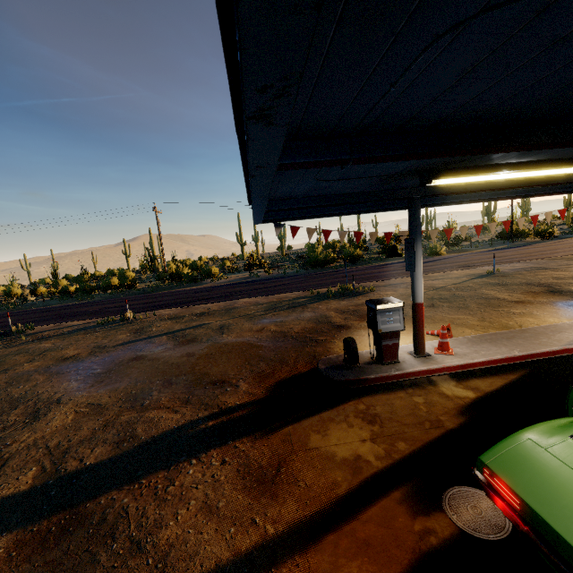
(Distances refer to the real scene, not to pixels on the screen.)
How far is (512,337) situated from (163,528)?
8928 mm

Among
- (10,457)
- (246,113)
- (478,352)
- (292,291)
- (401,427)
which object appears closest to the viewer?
(246,113)

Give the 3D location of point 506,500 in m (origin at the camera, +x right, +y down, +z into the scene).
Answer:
(2.14, 2.08, 2.79)

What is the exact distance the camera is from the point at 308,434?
16.5 ft

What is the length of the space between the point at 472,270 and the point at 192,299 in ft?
59.3

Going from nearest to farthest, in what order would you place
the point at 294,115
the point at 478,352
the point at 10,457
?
the point at 294,115 → the point at 10,457 → the point at 478,352

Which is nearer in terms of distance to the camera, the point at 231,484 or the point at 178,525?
the point at 178,525

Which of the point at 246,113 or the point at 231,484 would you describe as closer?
the point at 246,113

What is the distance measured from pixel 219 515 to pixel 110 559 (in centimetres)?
124

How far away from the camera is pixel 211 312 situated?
14766mm

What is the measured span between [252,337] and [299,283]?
10612 millimetres

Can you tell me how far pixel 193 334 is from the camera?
1166 centimetres

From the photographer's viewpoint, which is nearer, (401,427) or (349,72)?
(349,72)

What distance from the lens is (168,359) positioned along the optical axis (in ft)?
30.6

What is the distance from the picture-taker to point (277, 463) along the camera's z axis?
451 cm

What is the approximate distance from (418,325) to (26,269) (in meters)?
96.5

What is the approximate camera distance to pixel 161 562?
3.19 meters

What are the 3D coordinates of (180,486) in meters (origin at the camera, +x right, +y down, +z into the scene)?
(-1.55, 2.93, 4.19)

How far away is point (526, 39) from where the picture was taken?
5.13 ft

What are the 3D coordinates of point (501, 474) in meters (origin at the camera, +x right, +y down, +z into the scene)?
(2.13, 1.85, 2.83)

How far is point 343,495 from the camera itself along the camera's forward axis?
385 centimetres

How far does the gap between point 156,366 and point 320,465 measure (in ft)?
21.0

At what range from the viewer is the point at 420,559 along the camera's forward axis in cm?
296
